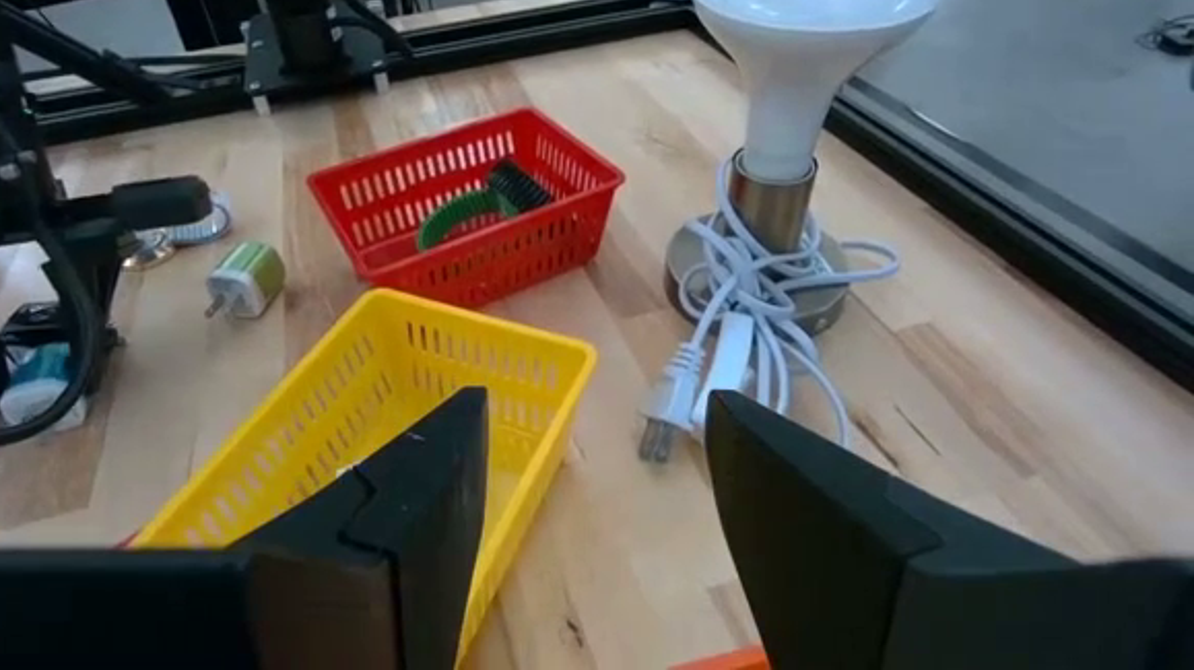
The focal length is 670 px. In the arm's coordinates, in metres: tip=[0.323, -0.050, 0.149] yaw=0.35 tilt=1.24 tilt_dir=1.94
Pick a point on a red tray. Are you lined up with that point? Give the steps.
Red tray: pixel (555, 143)
Spot straight below the gripper: below the picture
Gap right in the picture ≈ -0.005 m
Gap up in the picture ≈ 0.313 m
Picture right, in the arm's axes = (cos(yaw), sin(yaw)) = (cos(0.35), sin(0.35)) = (0.939, 0.343)
Picture up, in the arm's axes = (-sin(yaw), cos(yaw)) = (-0.343, 0.939)
Move = gap right × picture right + gap up × picture up = -0.005 × (0.939, 0.343) + 0.313 × (-0.343, 0.939) = (-0.112, 0.292) m
Target = tip + move = (0.323, -0.050) + (-0.112, 0.292) = (0.211, 0.242) m
Length of the move = √((-0.112)² + 0.292²) = 0.313 m
Lined up (within 0.02 m)? 0.313 ≥ 0.02, so no
